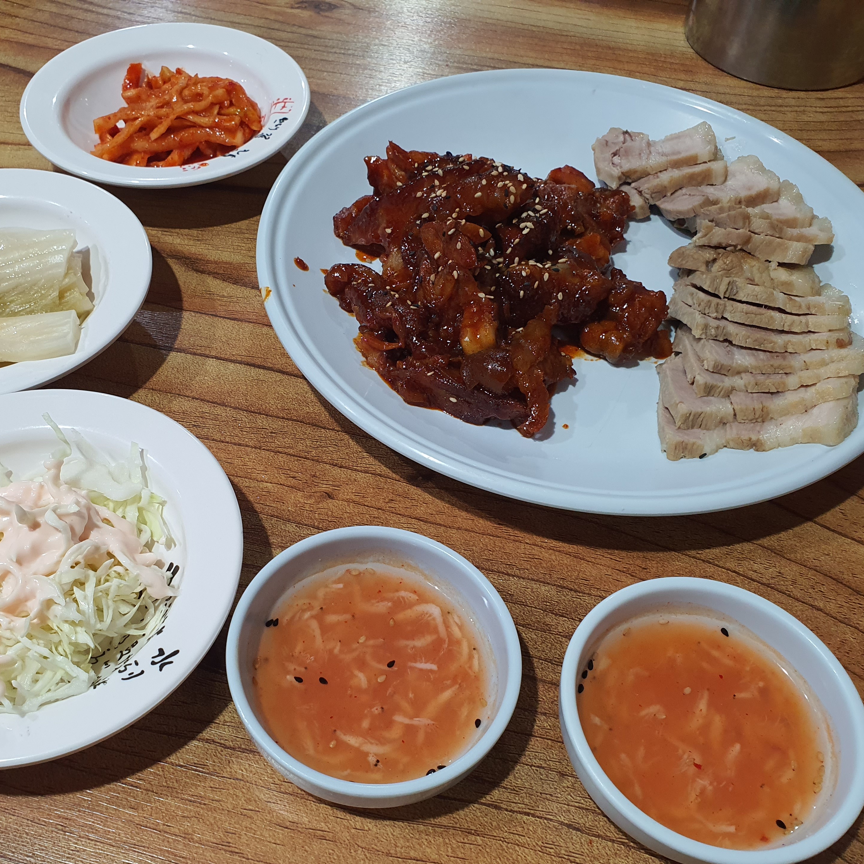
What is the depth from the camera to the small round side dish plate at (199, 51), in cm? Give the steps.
Edges: (20, 106), (309, 106)
Real size parallel to the image plane ≈ 15.1 cm
Apparent size = 309 - 20 = 289 px
Focal length ≈ 900 px
Depth = focal length · real size / apparent size = 900 · 15.1 / 289 = 47.0 cm
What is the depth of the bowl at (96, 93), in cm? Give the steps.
Edges: (21, 118), (310, 96)
Real size parallel to the image plane ≈ 15.2 cm
Apparent size = √((310 - 21)² + (118 - 96)²) = 290 px
Depth = focal length · real size / apparent size = 900 · 15.2 / 290 = 47.2 cm
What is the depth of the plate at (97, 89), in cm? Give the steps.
Edges: (20, 104), (309, 104)
Real size parallel to the image plane ≈ 15.1 cm
Apparent size = 309 - 20 = 289 px
Depth = focal length · real size / apparent size = 900 · 15.1 / 289 = 47.0 cm
